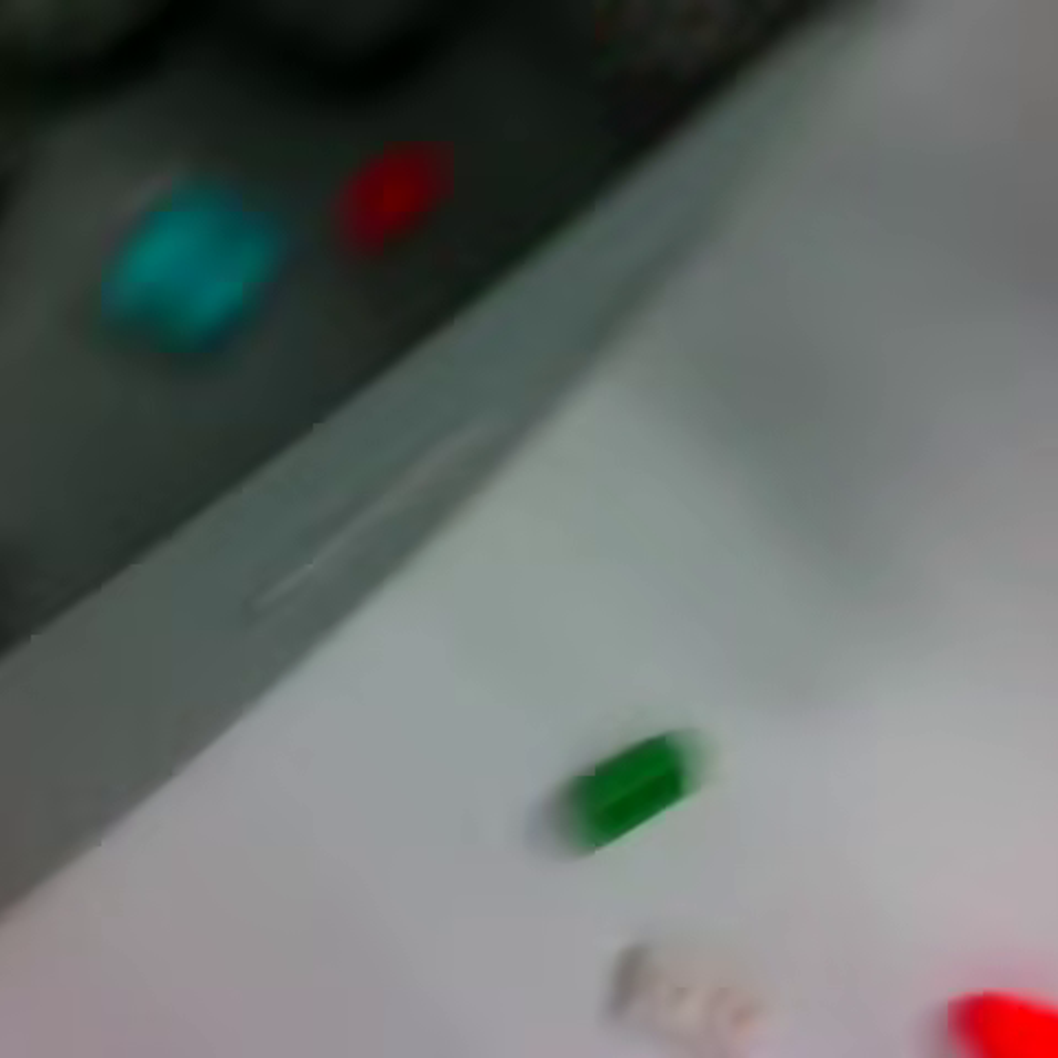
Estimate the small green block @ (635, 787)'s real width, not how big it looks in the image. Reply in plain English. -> Approximately 17 mm.
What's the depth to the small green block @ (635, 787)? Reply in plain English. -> 319 mm, roughly.
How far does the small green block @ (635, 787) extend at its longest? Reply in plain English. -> I'd guess 36 mm.
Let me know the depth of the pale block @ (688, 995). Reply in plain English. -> Close to 313 mm.
